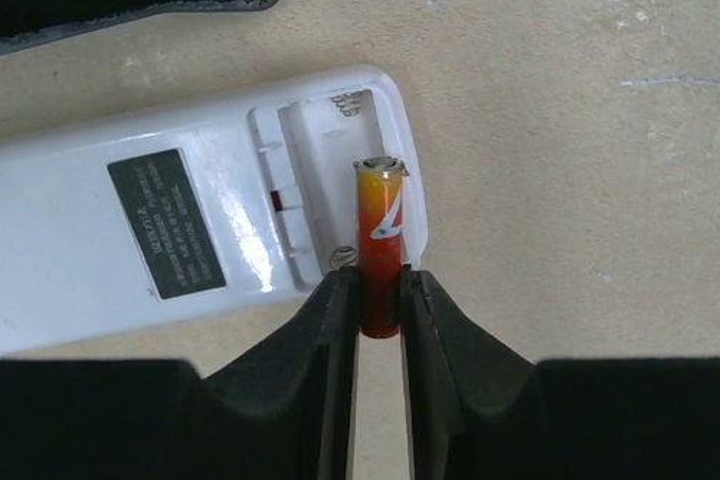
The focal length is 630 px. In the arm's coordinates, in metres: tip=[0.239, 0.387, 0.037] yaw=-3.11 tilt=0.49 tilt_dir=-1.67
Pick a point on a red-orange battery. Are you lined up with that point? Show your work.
Red-orange battery: pixel (379, 172)
Where the gripper would land: (376, 222)
Offset right in the image ≈ 0.000 m
Offset up in the image ≈ 0.025 m
Image right, in the arm's axes = (cos(yaw), sin(yaw)) = (cos(-3.11), sin(-3.11)) = (-1.000, -0.032)
Image up, in the arm's axes = (-sin(yaw), cos(yaw)) = (0.032, -1.000)
Move = offset right * image right + offset up * image up = 0.000 * (-1.000, -0.032) + 0.025 * (0.032, -1.000) = (0.001, -0.025) m
New position = tip + move = (0.239, 0.387) + (0.001, -0.025) = (0.240, 0.362) m
Length of the move = sqrt(0.001^2 + (-0.025)^2) = 0.025 m
Lined up (within 0.02 m)? 0.025 >= 0.02, so no
